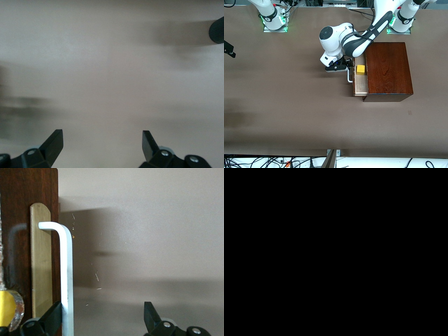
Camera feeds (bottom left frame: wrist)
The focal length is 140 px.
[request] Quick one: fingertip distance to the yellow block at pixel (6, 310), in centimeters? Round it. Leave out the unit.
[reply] 10
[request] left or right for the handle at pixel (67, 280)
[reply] left
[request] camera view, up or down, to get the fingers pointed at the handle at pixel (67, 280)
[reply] up
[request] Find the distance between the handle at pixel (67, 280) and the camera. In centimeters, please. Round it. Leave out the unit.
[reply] 14
